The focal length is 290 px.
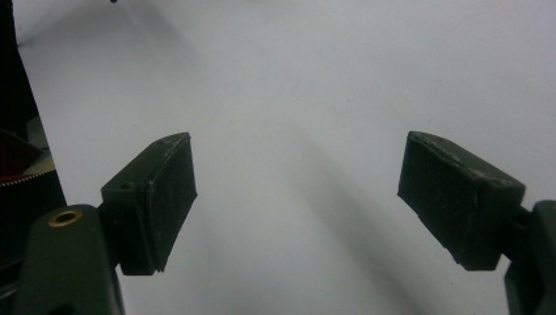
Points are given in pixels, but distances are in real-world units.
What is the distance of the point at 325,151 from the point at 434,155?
8.4 centimetres

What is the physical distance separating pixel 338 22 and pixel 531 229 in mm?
188

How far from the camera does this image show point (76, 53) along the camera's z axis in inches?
11.22

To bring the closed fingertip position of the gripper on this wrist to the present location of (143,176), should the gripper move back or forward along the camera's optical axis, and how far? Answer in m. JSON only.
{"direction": "back", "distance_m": 0.040}

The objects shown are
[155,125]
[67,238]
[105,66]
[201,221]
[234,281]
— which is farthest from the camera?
[105,66]

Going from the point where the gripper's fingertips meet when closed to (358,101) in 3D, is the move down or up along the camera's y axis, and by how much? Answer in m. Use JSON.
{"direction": "up", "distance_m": 0.041}

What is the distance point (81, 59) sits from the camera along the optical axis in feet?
0.908

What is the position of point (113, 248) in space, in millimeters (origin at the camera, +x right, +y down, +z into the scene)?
(-40, 22, 68)

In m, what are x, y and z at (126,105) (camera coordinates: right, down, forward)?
(-0.122, -0.042, 0.229)

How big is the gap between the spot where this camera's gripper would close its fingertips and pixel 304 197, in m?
0.047

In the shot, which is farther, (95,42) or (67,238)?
(95,42)

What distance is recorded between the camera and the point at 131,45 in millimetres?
266

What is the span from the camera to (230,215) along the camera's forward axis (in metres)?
0.163

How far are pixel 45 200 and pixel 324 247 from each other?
0.205 m

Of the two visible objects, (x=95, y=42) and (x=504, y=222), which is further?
(x=95, y=42)

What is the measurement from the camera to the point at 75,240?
0.060m

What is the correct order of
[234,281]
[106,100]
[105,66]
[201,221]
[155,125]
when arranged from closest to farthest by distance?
[234,281], [201,221], [155,125], [106,100], [105,66]

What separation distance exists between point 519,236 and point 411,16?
0.586 feet

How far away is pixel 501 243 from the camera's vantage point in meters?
0.070

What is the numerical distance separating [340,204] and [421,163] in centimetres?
6.6

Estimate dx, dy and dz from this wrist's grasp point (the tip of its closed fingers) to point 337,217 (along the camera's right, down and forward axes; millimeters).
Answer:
(22, 24, 34)

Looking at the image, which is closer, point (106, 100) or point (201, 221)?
point (201, 221)

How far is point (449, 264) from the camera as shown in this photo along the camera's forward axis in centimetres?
12.4

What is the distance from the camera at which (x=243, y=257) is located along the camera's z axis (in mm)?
150

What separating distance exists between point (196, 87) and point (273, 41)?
0.227 feet

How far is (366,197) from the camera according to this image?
148 mm

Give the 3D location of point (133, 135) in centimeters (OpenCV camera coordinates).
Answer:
(-10.8, -1.6, 21.2)
